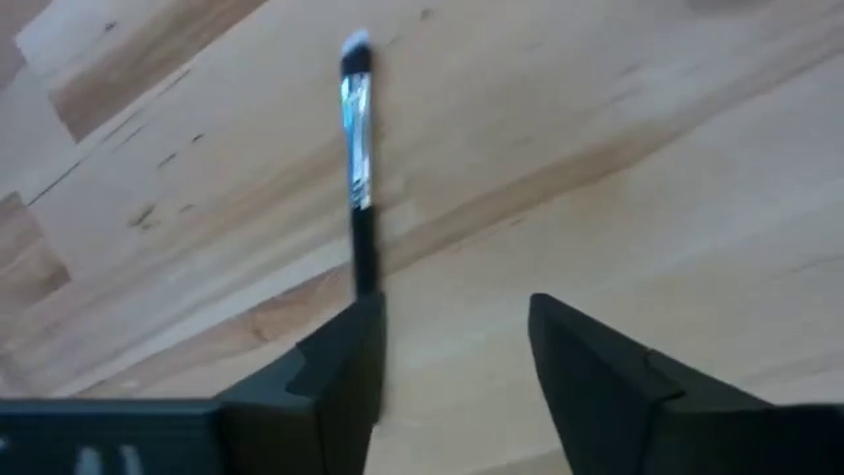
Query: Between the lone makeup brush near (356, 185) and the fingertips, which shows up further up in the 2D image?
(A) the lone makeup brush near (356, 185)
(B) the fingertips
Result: A
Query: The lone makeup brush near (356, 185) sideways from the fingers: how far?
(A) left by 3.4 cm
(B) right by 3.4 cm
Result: A
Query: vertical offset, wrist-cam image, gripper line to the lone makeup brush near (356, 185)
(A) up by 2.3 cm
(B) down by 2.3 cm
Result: A
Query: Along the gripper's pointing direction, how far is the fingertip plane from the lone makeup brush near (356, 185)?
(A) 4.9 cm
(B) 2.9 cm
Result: A
